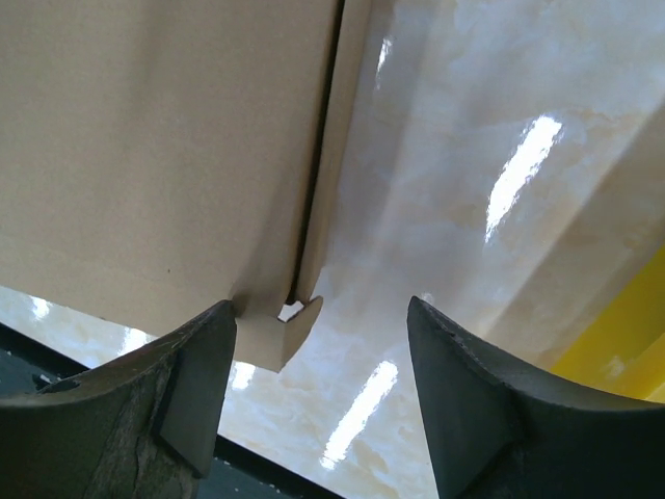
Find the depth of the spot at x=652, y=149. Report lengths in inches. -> 5.5 inches.
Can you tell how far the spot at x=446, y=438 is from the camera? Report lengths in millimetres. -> 103 millimetres.
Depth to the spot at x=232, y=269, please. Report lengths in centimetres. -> 14.9 centimetres.
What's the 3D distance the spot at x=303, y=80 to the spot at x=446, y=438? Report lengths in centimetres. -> 11.2 centimetres.
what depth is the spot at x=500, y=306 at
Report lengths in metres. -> 0.176 metres.
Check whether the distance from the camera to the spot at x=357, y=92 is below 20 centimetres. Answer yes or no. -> Yes.
